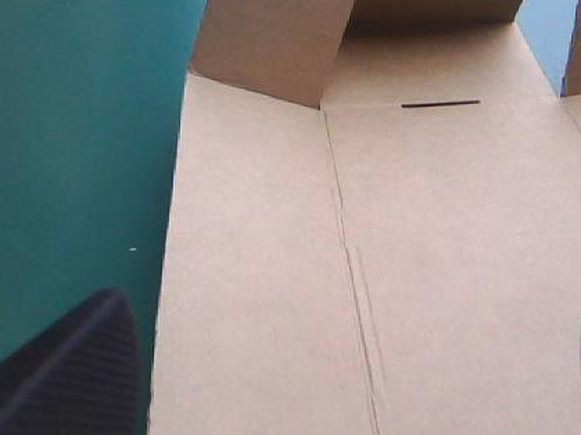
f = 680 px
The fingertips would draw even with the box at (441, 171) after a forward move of 31.6 cm.
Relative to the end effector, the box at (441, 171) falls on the right.
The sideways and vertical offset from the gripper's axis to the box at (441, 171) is 6.0 cm right and 10.1 cm down.
